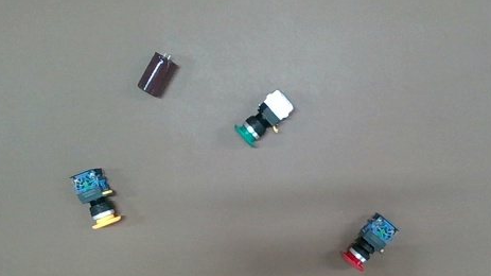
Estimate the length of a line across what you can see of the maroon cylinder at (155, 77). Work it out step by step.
Actual size ≈ 5.2 cm
Endpoints: (147, 92), (168, 57)
Apparent size = √((168 − 147)² + (92 − 57)²) = 41 px
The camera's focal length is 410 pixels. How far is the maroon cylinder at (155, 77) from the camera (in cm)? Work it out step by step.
Distance from the camera = focal length × actual size / apparent size = 410 × 5.2 / 41 = 52.0 cm
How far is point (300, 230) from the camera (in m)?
0.583
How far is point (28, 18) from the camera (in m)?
0.539
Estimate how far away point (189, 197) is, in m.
0.576
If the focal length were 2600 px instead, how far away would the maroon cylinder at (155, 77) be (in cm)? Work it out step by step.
Distance from the camera = focal length × actual size / apparent size = 2600 × 5.2 / 41 = 329.8 cm
